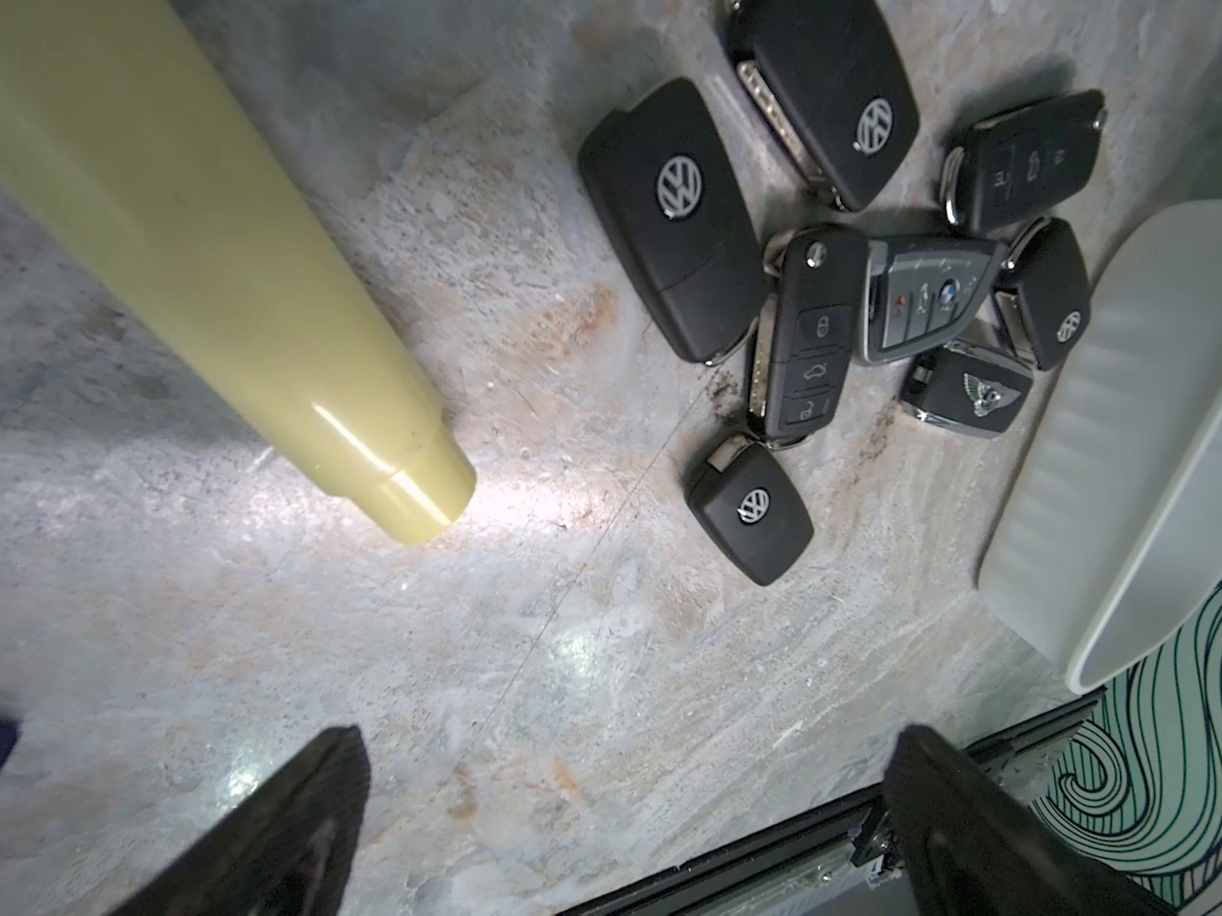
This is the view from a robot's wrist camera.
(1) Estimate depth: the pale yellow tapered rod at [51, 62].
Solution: The depth is 6.7 cm.
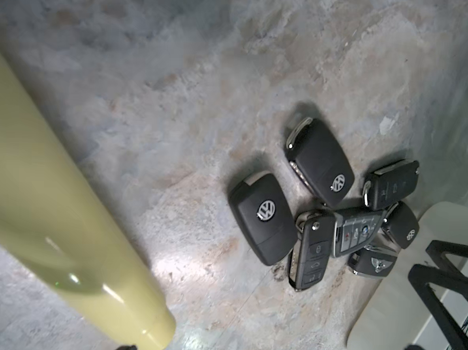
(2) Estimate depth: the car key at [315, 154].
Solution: The depth is 17.0 cm.
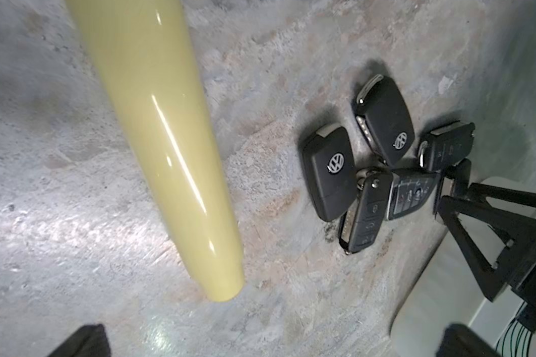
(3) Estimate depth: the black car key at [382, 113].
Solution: The depth is 21.8 cm.
